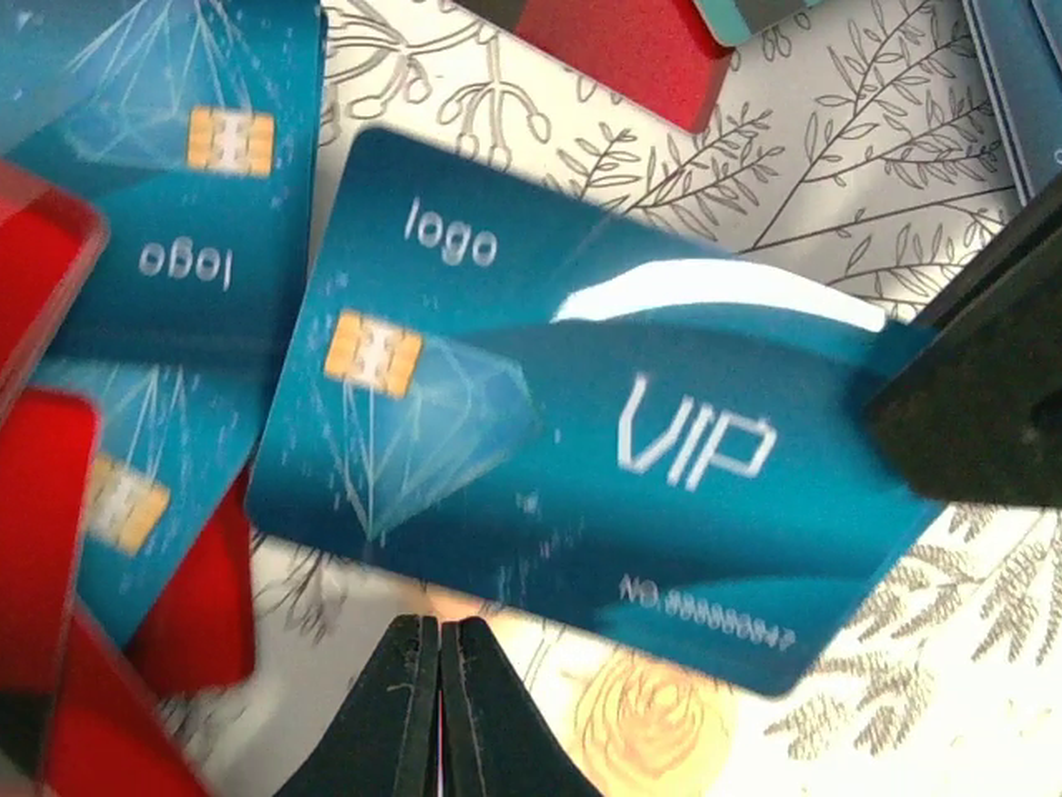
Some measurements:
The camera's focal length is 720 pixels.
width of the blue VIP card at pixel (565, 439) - 5.4 cm
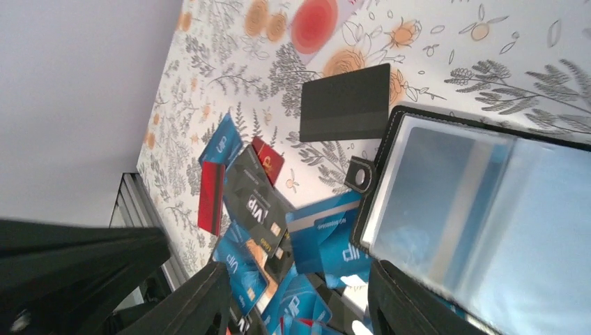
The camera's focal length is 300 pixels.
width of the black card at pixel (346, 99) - 5.2 cm
